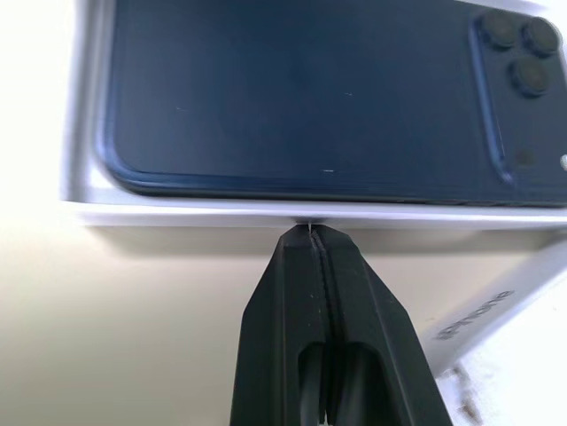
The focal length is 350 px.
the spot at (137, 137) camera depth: 8.5 cm
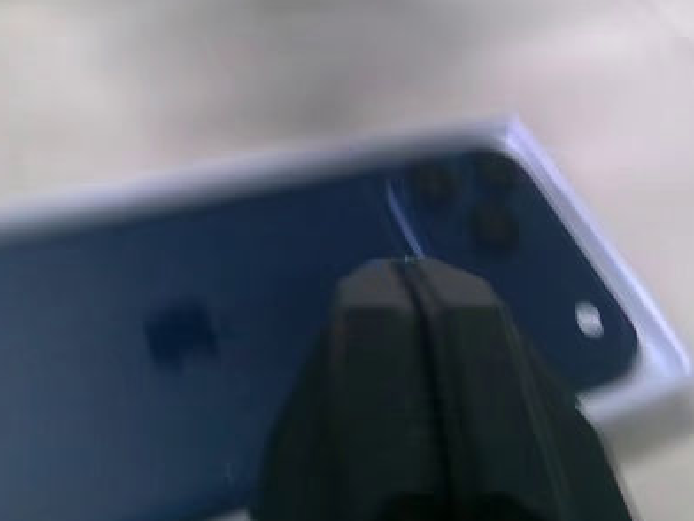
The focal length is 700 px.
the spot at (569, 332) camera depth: 18.1 cm
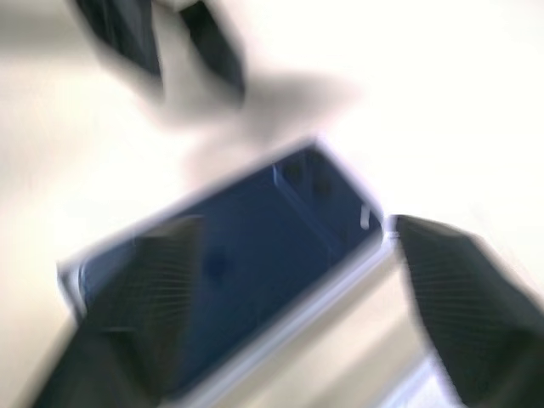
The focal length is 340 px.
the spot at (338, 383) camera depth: 17.4 cm
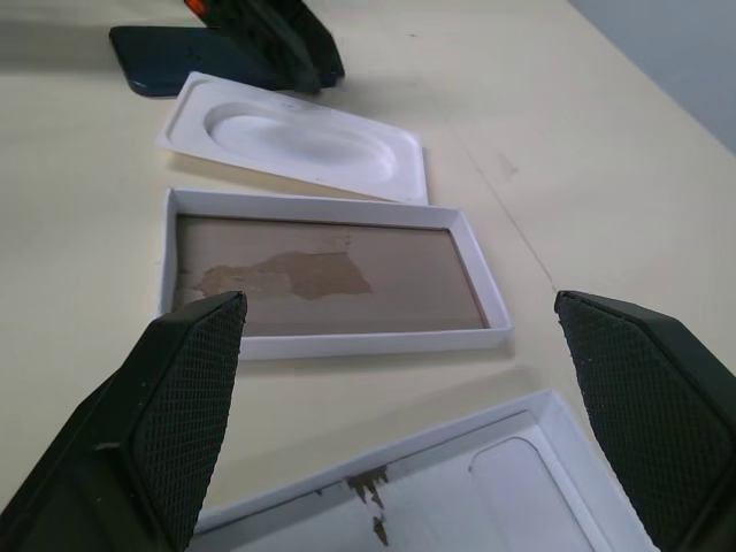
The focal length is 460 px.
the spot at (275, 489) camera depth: 17.6 cm
